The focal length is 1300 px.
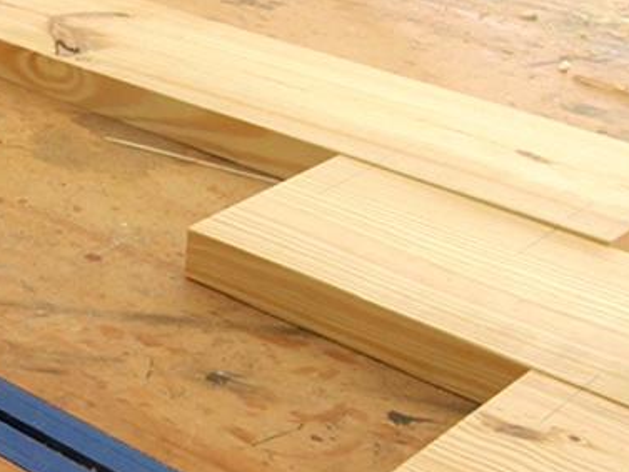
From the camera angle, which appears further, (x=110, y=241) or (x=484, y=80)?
(x=484, y=80)

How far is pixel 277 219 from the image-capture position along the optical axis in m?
1.05

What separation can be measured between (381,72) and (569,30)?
1.24ft

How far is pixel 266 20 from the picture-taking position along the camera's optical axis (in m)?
1.59

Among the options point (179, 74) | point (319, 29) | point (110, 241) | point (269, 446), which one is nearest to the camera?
point (269, 446)

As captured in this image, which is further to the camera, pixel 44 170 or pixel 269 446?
pixel 44 170

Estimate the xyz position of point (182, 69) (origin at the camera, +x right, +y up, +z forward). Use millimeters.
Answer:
(-133, 168, 1318)

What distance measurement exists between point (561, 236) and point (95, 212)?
1.26 ft

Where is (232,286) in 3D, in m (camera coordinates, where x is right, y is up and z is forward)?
(-0.06, -0.04, 1.03)

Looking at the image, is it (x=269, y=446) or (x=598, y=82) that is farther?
(x=598, y=82)

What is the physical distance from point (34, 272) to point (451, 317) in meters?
0.33

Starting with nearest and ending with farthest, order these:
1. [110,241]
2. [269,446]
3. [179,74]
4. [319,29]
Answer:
[269,446], [110,241], [179,74], [319,29]

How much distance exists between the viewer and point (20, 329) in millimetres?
953

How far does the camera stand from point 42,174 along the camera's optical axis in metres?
1.18

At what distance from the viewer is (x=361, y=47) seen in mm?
1540

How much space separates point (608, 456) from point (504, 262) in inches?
9.4

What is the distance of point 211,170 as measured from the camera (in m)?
1.23

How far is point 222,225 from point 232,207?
43 millimetres

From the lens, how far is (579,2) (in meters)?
1.79

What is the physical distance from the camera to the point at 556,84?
150 centimetres

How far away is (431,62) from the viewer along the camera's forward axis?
1515 millimetres

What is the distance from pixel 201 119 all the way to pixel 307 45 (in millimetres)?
326

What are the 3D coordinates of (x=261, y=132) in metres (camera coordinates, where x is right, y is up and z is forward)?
(-0.05, 0.10, 1.22)
